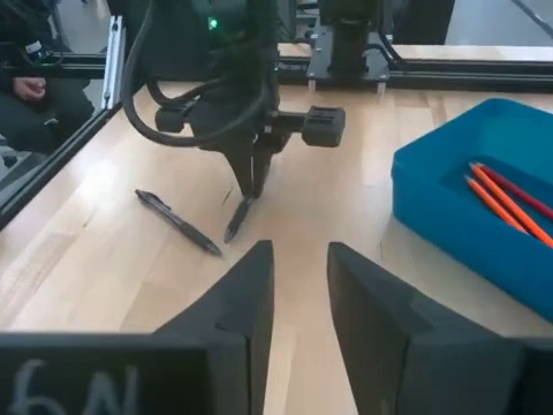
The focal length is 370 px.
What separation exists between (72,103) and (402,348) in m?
1.607

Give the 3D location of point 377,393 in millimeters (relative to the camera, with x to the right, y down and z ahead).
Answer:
(20, 36, 74)

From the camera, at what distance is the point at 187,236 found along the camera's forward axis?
371 mm

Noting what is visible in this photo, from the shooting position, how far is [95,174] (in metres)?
0.458

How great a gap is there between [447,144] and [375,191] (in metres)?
0.089

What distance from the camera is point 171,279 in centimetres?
33.3

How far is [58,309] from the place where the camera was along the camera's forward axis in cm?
31.3

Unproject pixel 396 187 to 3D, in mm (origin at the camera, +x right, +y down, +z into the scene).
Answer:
(112, -19, 353)

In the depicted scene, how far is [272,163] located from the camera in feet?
1.505

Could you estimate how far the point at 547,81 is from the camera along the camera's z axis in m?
0.548

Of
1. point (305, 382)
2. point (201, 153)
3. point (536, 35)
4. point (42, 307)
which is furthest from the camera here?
point (536, 35)

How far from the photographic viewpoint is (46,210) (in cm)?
41.1

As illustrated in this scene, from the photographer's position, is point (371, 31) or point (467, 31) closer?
point (371, 31)

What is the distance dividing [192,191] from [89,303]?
0.533 feet

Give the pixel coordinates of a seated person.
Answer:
[0, 80]

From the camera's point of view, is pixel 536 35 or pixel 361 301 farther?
pixel 536 35

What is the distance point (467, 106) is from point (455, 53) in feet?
0.574

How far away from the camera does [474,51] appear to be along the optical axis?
66.1cm
